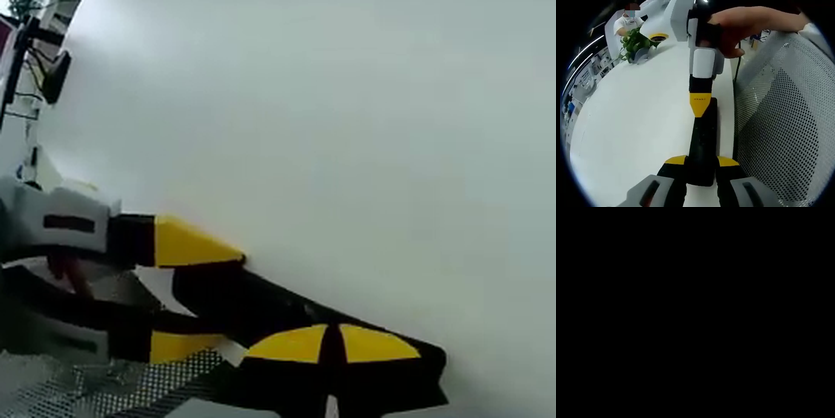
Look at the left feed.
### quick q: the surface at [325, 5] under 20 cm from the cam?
Yes.

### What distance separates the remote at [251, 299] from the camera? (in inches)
6 in, roughly.

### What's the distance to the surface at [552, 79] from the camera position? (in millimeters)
I'd say 88 mm.

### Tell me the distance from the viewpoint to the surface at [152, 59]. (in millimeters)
Somewhere near 254 mm.

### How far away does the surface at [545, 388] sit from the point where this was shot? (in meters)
0.08 m.

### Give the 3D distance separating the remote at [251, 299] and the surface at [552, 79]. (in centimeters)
About 17 cm apart.

